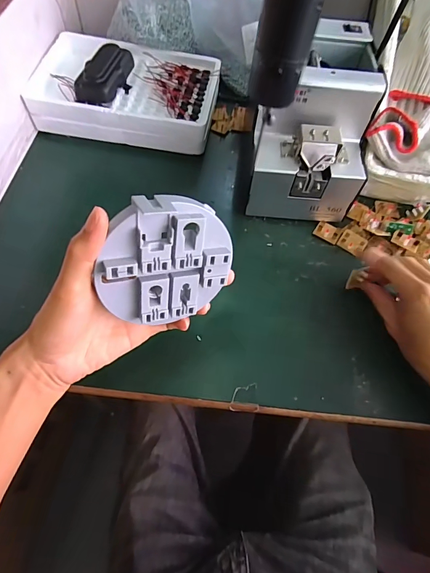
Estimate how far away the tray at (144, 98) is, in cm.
48.5
